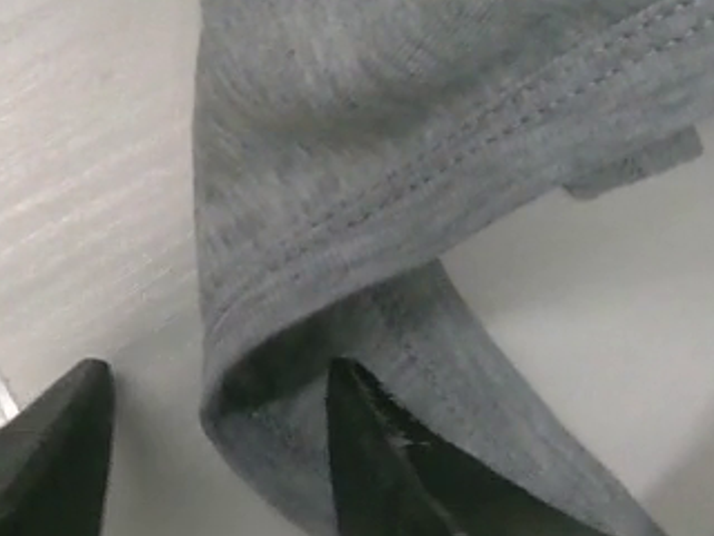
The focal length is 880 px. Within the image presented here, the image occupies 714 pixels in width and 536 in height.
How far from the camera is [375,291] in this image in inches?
6.07

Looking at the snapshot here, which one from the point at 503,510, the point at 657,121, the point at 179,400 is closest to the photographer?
the point at 503,510

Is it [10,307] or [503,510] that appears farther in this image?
[10,307]

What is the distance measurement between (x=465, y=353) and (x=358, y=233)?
0.037 meters

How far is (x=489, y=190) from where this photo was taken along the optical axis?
131mm

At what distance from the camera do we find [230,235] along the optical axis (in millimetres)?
145

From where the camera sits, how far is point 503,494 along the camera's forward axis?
3.72 inches

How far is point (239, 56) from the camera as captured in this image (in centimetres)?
15.0

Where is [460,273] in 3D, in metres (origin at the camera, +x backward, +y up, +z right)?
(-0.162, -0.001, 0.018)

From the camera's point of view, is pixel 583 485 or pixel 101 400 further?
pixel 583 485

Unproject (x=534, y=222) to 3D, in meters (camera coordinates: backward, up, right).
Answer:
(-0.165, 0.008, 0.032)

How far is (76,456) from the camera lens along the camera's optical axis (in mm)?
112

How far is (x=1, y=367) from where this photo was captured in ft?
0.481

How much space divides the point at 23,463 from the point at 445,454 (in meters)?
0.049

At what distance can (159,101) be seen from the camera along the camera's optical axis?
0.511 ft

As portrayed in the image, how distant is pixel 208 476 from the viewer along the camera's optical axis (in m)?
0.151

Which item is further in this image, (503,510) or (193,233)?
(193,233)

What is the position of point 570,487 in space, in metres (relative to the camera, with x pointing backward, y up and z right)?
(-0.161, -0.039, 0.037)

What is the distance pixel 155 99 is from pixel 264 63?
0.074 ft

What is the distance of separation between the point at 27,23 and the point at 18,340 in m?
0.058

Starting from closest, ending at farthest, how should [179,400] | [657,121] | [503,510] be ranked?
[503,510] → [657,121] → [179,400]

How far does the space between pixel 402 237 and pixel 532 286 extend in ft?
0.135

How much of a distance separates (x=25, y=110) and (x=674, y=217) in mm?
121
